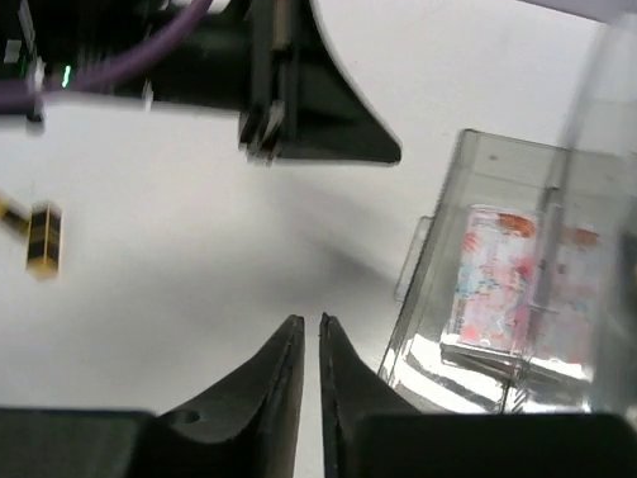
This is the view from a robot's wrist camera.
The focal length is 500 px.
the point at (138, 56) depth (metres): 0.252
the point at (224, 244) z-depth (metres): 0.516
the point at (356, 244)/the point at (15, 62) closer to camera: point at (15, 62)
the point at (236, 277) z distance from camera (metres): 0.495
the point at (138, 56) to the point at (224, 244) straight line (metres): 0.280
less depth (the point at (127, 473) vs the point at (188, 336)): point at (127, 473)
